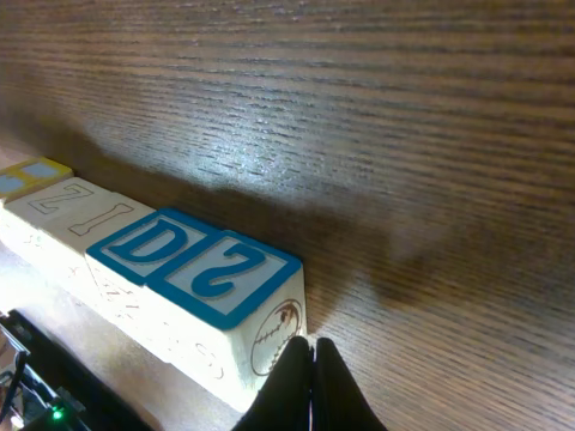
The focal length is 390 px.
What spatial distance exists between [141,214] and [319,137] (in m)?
0.080

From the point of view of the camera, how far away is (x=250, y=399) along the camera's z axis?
9.5cm

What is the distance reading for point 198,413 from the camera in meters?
0.228

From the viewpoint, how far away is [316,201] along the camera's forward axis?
9.0cm

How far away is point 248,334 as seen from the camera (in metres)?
0.088

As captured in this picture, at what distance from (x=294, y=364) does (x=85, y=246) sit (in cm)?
7.9

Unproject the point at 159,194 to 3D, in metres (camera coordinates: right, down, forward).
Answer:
(-0.043, -0.007, 0.135)

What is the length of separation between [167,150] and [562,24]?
102mm

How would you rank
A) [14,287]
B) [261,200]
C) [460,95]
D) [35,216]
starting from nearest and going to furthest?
[460,95] → [261,200] → [35,216] → [14,287]

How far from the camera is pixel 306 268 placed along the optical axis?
0.339ft

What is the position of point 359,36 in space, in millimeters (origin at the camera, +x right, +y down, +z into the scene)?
(13, -31, 66)

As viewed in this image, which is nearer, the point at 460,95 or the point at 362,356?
the point at 460,95

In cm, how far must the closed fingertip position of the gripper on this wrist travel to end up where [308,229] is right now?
3.1

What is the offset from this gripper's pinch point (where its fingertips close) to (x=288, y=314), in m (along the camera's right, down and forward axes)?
(-0.005, -0.009, 0.005)

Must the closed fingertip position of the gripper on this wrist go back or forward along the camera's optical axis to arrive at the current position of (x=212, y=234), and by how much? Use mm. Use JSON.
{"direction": "forward", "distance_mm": 21}

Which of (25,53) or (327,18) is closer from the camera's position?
(327,18)

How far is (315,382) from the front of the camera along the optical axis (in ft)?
0.246

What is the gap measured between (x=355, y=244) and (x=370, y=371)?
41 mm

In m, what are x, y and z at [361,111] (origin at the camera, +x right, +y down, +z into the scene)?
(0.014, -0.019, 0.072)

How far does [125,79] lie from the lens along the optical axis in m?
0.117

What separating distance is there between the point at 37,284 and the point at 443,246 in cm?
35.5

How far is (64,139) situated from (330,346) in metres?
0.143

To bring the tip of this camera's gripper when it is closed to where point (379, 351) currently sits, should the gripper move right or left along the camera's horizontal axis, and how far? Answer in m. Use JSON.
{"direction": "right", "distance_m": 0.019}

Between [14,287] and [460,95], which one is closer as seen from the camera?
[460,95]

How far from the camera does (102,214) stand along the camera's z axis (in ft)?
0.453

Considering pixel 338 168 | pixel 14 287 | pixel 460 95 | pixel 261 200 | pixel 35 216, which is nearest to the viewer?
pixel 460 95

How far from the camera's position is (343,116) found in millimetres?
75
